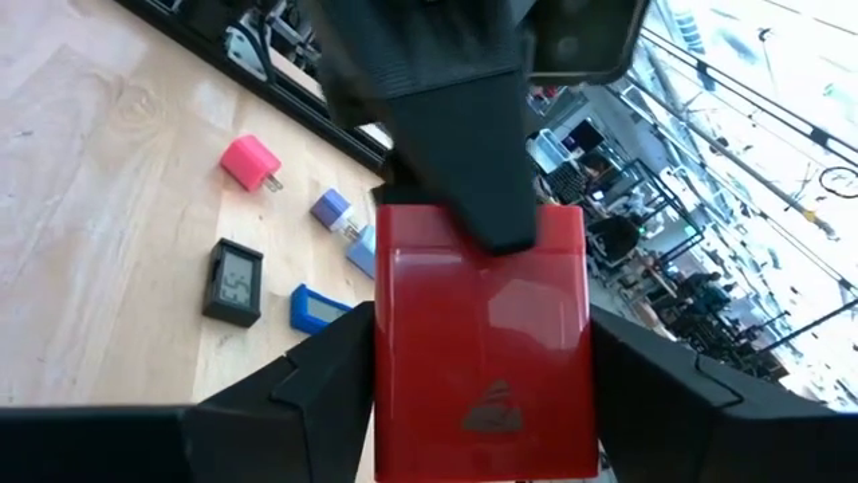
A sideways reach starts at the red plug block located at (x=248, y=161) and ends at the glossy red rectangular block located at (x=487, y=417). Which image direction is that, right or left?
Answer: right
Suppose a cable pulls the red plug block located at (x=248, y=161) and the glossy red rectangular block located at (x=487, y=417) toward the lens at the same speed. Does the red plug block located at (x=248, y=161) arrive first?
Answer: no
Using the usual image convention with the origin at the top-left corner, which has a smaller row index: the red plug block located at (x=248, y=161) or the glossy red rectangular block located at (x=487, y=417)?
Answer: the red plug block
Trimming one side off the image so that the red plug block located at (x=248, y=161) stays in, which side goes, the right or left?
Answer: right
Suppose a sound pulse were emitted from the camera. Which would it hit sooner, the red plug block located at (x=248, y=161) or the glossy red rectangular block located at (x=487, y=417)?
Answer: the glossy red rectangular block
